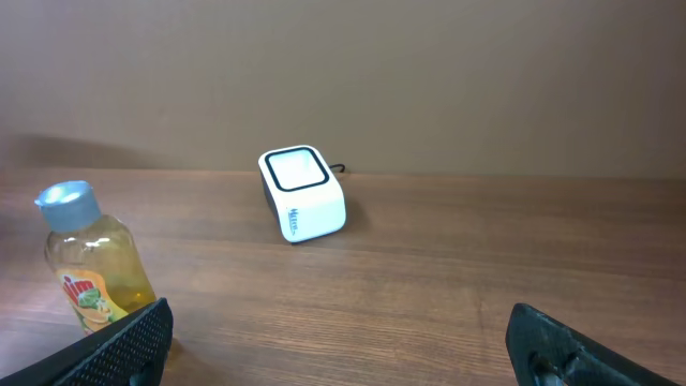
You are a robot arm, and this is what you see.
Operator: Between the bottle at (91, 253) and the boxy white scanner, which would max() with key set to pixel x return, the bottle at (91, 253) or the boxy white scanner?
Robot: the boxy white scanner
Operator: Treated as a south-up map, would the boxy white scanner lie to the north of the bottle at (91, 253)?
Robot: no
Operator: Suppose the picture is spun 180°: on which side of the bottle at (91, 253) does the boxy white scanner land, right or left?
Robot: left
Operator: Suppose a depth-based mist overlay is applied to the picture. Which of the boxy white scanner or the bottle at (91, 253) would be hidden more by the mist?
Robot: the boxy white scanner
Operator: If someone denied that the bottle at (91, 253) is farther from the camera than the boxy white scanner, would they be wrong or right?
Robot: right
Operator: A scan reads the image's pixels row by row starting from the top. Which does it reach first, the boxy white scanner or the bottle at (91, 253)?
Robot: the boxy white scanner
